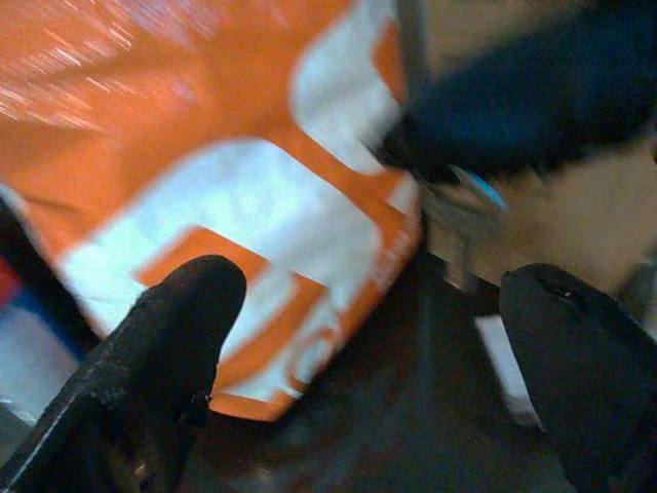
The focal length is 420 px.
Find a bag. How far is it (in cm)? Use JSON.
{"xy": [206, 154], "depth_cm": 24.7}
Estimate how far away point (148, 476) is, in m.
0.06
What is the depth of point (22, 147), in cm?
21.7
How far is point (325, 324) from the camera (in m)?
0.36
